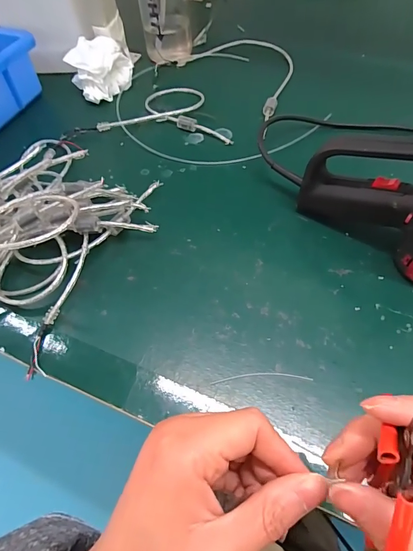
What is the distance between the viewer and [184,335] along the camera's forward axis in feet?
1.081

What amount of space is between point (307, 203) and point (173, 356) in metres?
0.214

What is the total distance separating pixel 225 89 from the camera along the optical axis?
1.744 feet

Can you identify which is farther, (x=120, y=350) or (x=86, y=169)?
(x=86, y=169)

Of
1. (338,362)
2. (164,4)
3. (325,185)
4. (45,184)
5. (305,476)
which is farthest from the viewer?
(164,4)

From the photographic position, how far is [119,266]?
0.374 m

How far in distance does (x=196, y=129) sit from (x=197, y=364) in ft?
1.062

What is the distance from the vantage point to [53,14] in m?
0.501

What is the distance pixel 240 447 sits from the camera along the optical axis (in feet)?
0.525

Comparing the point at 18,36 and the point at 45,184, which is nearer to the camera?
the point at 45,184

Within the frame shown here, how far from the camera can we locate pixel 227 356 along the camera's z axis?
0.317 m

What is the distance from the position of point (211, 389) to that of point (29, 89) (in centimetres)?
50.1

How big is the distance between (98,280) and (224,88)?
36.1 cm

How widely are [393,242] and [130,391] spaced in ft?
0.983

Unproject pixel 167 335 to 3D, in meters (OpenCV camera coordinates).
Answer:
(-0.036, 0.056, 0.330)

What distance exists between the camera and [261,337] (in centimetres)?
32.4

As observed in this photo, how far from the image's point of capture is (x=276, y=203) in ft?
1.335

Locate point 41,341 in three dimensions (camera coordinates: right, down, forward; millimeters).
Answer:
(-152, 61, 326)

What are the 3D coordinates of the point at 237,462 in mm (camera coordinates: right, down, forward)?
(17, 100, 189)

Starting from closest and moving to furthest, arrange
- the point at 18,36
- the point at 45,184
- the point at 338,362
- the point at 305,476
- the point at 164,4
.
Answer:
the point at 305,476, the point at 338,362, the point at 45,184, the point at 18,36, the point at 164,4

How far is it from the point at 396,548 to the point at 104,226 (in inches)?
13.03

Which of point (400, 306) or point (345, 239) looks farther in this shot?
point (345, 239)

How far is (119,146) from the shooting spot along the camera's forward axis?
1.555 feet
